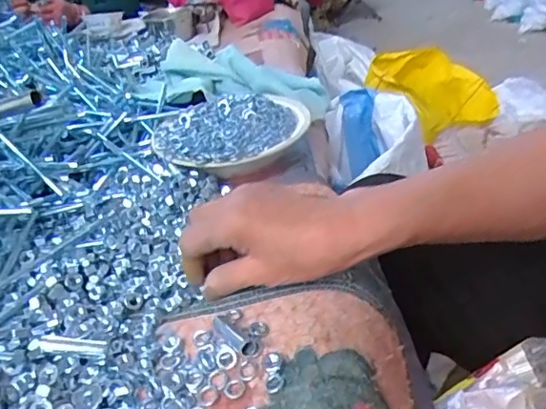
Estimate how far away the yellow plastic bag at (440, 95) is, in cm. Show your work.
Edges: (364, 82), (499, 112)
Actual size: about 30.8 cm
Apparent size = sqrt((499 - 364)^2 + (112 - 82)^2) = 138 px
Focal length: about 540 px
Distance = focal length * actual size / apparent size = 540 * 30.8 / 138 = 120.5 cm
